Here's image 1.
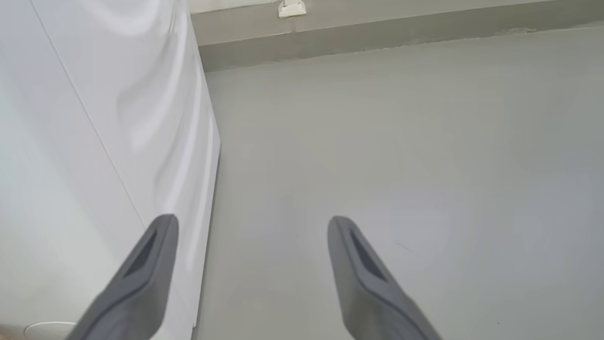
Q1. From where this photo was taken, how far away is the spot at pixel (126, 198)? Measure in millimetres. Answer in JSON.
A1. {"estimate_mm": 300}

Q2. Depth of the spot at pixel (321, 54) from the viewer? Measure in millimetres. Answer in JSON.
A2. {"estimate_mm": 1038}

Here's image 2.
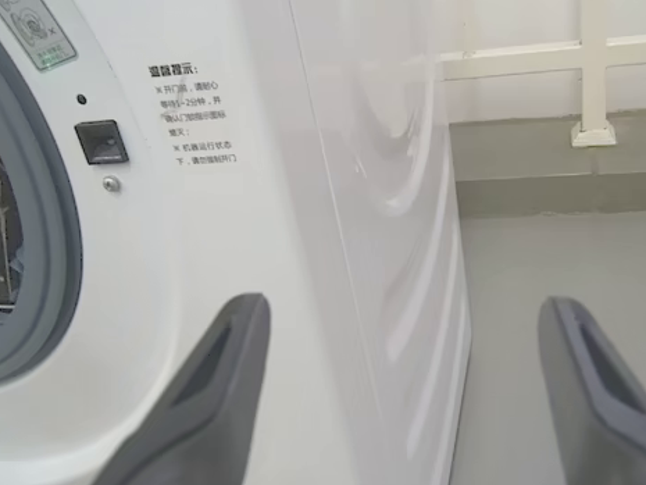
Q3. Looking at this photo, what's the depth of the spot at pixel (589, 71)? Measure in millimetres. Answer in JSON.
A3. {"estimate_mm": 1138}

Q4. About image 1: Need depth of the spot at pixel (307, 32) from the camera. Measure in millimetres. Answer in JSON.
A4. {"estimate_mm": 1002}

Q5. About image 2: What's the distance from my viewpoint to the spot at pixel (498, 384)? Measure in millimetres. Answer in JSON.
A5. {"estimate_mm": 813}

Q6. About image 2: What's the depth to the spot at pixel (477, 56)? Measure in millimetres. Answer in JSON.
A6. {"estimate_mm": 1186}

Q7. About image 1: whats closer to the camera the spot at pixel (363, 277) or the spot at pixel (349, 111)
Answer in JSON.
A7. {"estimate": "spot at pixel (363, 277)"}

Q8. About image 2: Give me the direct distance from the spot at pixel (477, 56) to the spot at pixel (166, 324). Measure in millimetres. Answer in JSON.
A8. {"estimate_mm": 953}

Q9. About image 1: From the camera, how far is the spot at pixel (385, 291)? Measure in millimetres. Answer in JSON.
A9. {"estimate_mm": 81}

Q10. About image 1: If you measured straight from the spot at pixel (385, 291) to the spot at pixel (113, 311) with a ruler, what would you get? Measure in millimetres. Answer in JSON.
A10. {"estimate_mm": 55}

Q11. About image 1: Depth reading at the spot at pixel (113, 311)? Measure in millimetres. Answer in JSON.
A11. {"estimate_mm": 67}

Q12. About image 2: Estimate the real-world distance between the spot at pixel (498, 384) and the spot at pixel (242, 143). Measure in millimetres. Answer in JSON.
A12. {"estimate_mm": 608}

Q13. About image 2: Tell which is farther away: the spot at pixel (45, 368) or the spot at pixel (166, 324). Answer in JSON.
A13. {"estimate": "spot at pixel (45, 368)"}

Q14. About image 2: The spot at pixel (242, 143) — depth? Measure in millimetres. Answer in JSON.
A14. {"estimate_mm": 303}

